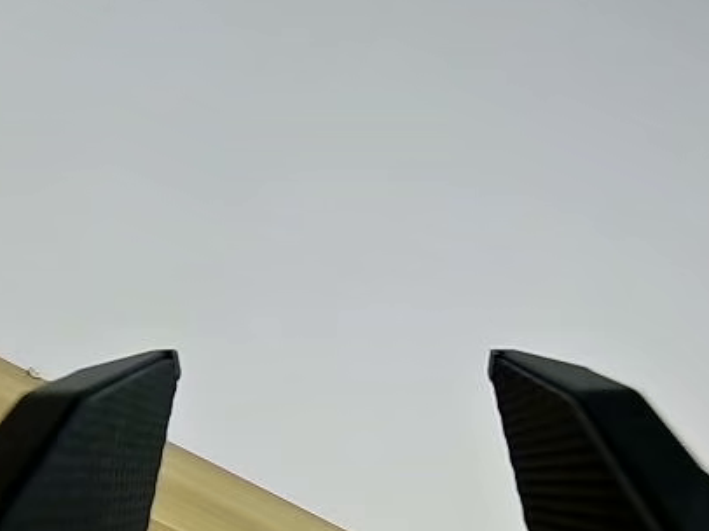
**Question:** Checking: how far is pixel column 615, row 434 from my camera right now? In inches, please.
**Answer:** 2.5in

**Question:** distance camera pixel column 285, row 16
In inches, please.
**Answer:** 28.1in

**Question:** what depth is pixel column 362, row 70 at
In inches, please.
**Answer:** 28.3in

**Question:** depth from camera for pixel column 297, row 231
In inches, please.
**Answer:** 28.3in

